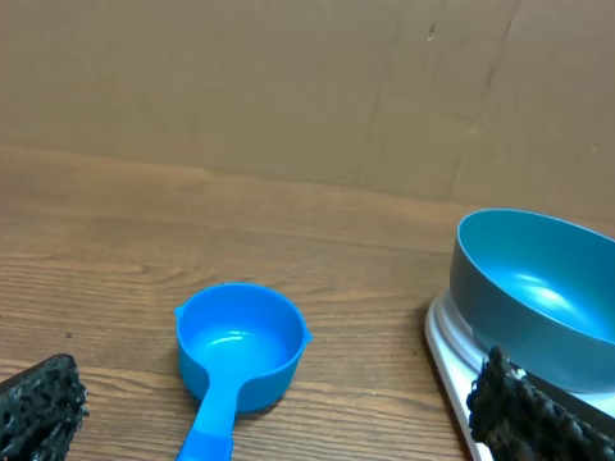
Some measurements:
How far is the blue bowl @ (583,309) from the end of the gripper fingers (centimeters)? 36.6 centimeters.
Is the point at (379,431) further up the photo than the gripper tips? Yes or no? No.
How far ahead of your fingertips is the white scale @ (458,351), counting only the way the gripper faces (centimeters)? 17.3 centimeters.
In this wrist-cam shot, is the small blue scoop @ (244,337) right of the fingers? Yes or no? No.
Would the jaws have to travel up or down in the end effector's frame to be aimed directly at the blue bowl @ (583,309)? Down.
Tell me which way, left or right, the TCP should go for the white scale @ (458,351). Right.
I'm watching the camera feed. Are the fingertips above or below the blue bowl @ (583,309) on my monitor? Below.
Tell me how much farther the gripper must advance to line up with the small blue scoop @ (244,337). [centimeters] 17.9 centimeters.
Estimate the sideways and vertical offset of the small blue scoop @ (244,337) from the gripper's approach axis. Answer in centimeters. Left 3.3 centimeters and down 14.0 centimeters.
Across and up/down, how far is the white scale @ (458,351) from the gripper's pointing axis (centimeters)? Right 13.1 centimeters and down 14.9 centimeters.
